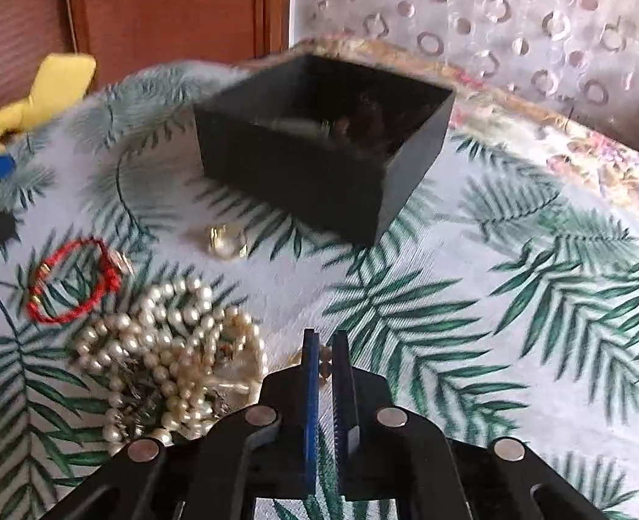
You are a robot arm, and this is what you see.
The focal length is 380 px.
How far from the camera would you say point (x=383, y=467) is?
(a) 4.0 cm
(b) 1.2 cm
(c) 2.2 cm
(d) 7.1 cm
d
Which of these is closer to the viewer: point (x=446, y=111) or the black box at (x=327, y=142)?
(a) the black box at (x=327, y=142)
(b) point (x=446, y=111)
a
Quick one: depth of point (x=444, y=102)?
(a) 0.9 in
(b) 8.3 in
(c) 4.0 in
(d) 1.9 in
b
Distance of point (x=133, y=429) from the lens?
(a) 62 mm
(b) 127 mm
b
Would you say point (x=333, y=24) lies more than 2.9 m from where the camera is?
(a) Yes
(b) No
b
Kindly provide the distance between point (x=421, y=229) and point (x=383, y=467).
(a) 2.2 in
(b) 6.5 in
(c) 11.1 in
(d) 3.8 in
b
